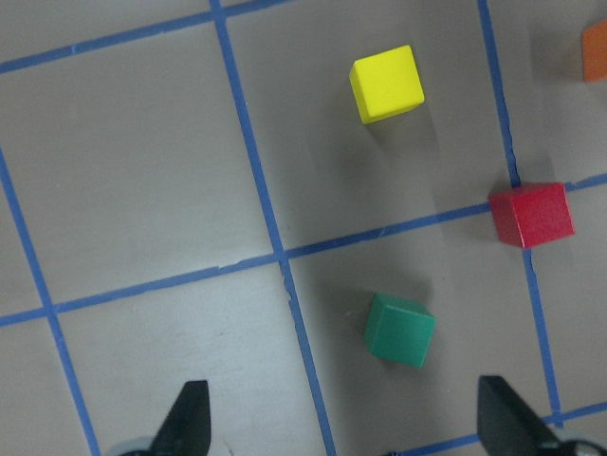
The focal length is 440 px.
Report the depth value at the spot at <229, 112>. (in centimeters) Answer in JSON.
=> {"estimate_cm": 42.1}
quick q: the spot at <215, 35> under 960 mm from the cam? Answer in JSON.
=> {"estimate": true}
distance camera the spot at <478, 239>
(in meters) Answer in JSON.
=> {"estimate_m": 0.439}
